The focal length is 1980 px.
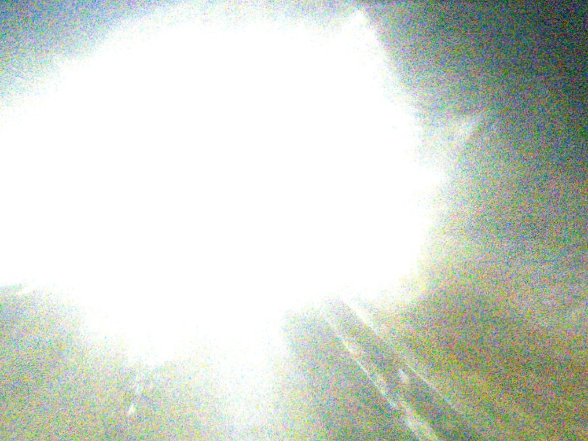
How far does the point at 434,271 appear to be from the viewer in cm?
2629

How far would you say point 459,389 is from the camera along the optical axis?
13.5m

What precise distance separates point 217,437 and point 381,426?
1.08 m

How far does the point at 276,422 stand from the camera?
12.0m

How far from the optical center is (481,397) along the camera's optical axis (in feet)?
41.8

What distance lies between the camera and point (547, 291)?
19.9 meters

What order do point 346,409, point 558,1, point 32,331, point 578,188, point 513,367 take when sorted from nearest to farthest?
point 346,409, point 513,367, point 32,331, point 578,188, point 558,1

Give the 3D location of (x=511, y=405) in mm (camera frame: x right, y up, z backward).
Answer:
(1312, -1107, -12027)

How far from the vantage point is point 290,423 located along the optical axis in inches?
471

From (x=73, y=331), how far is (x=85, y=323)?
20.1 inches

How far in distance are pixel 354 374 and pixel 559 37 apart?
21707mm

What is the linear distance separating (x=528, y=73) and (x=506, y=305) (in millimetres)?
25280

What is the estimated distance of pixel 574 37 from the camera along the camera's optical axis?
1424 inches

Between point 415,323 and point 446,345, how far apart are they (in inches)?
77.7

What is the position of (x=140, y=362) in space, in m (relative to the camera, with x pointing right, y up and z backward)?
(-1.23, -1.13, -15.78)

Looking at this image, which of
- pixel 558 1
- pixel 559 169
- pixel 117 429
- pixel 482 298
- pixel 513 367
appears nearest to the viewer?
pixel 117 429

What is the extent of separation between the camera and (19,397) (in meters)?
13.4

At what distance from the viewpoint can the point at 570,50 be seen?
35.7m

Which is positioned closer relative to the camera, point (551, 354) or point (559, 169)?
point (551, 354)

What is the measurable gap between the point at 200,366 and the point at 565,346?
2.87 metres

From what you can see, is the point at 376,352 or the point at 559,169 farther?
the point at 559,169

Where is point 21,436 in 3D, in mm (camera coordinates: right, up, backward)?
(-1598, -1254, -11571)

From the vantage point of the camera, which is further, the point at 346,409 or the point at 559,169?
the point at 559,169
